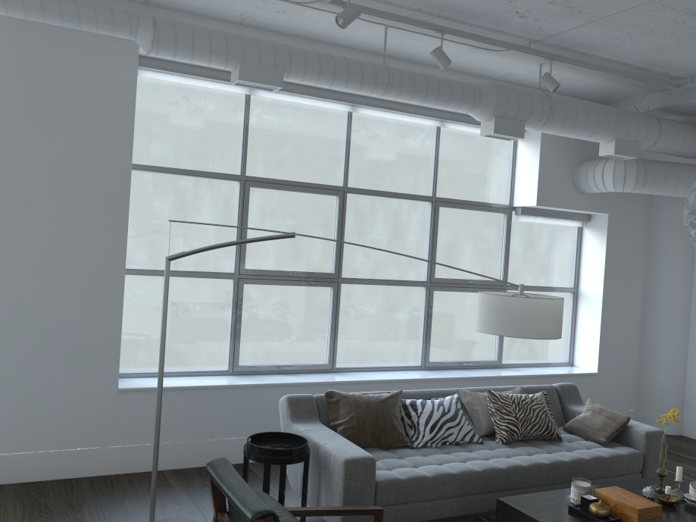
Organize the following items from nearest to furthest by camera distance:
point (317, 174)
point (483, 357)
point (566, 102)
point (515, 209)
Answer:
point (566, 102)
point (515, 209)
point (317, 174)
point (483, 357)

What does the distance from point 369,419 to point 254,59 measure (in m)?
2.38

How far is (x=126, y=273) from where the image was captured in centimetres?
489

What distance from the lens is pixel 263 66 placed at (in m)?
4.24

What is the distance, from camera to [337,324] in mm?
5704

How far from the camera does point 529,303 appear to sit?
3294 mm

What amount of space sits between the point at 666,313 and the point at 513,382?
6.18 ft

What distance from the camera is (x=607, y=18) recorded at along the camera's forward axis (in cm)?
431

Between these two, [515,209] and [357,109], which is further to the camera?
[515,209]

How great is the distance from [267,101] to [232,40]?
17.6 metres

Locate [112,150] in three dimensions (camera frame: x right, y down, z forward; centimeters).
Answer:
(-159, -75, 450)

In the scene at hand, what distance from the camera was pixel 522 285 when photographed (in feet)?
11.5

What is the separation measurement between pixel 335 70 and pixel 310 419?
2281 millimetres

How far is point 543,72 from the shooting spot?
221 inches

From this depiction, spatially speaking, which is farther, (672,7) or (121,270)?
(121,270)

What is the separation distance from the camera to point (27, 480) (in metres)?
4.34

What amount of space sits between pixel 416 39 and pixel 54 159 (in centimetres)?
267

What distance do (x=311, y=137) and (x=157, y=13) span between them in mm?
18475

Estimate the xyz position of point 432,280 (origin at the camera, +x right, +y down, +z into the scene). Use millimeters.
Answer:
(771, 179, 6125)

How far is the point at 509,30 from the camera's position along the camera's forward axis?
15.3 feet

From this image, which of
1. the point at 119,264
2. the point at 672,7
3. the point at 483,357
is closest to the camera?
the point at 672,7

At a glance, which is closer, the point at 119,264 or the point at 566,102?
the point at 119,264

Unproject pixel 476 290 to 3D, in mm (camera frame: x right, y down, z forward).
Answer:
(1214, 278, 6359)
